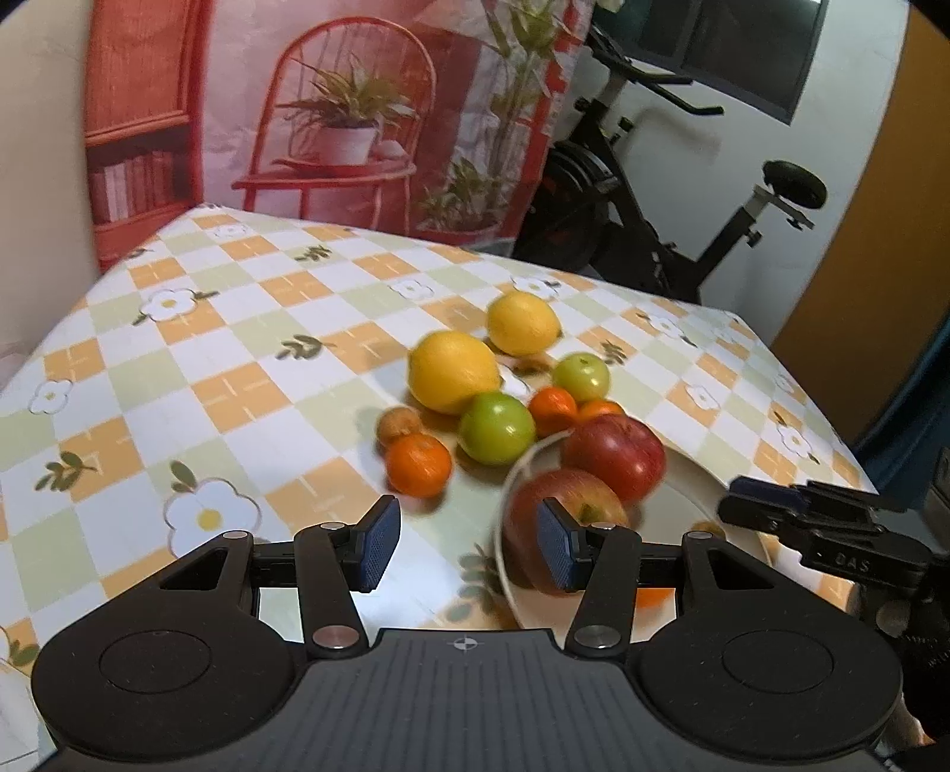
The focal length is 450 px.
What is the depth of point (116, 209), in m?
0.53
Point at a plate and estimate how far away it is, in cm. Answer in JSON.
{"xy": [701, 493], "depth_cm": 29.4}
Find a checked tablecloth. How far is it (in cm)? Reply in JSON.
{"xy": [238, 386], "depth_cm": 28.7}
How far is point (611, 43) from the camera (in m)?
1.05
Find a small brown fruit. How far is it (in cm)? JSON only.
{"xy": [399, 423], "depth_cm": 26.8}
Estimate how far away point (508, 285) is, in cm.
50.3
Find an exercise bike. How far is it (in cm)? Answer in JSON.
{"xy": [678, 272], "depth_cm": 118.3}
